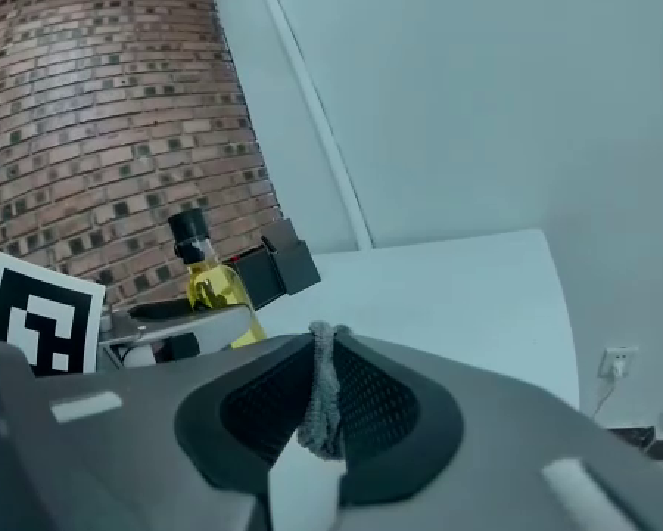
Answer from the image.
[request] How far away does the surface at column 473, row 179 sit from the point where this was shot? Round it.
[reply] 0.37 m
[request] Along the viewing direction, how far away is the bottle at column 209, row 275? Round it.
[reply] 0.19 m
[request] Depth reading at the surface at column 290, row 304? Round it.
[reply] 0.44 m
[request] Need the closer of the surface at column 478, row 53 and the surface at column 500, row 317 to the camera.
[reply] the surface at column 500, row 317
